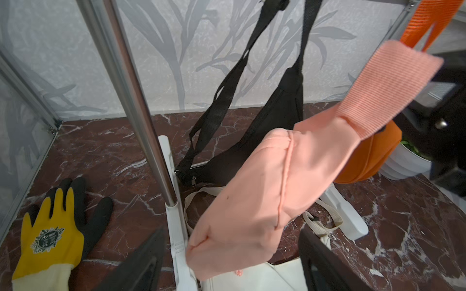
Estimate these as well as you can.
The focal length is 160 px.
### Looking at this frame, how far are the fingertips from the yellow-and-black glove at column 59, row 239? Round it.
38 cm.

